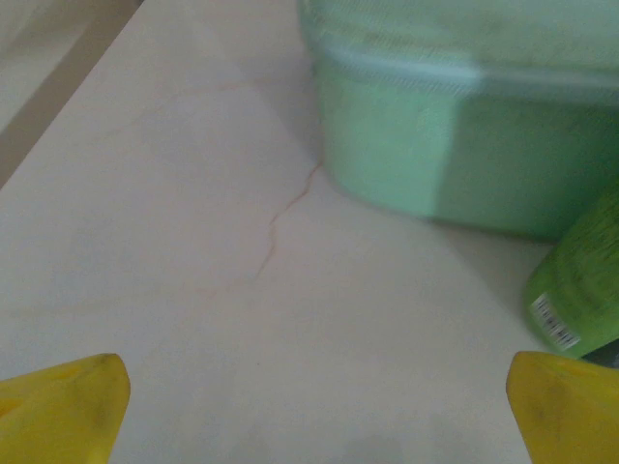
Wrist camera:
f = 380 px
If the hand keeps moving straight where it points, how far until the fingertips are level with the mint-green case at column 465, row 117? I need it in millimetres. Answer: 60
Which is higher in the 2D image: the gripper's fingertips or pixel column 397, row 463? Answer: the gripper's fingertips
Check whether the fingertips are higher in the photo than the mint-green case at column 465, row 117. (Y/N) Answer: N
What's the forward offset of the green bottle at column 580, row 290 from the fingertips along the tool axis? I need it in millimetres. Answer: 30
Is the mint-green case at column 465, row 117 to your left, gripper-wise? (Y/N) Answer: N
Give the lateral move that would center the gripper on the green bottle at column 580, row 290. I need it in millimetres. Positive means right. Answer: 84
